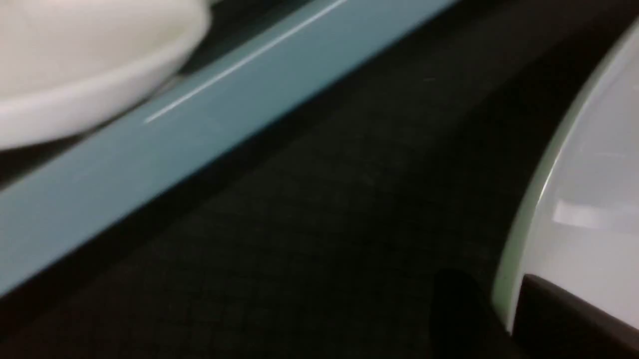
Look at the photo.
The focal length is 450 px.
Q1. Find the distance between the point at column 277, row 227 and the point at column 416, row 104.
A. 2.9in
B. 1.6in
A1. A. 2.9in

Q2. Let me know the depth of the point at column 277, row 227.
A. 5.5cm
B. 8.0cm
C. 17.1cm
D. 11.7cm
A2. C. 17.1cm

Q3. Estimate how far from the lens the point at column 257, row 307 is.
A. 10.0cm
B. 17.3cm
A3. B. 17.3cm

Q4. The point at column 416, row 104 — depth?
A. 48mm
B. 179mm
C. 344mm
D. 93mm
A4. B. 179mm

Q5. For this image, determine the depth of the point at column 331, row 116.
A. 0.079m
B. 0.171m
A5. B. 0.171m

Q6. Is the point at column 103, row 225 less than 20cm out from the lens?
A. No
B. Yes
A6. B. Yes

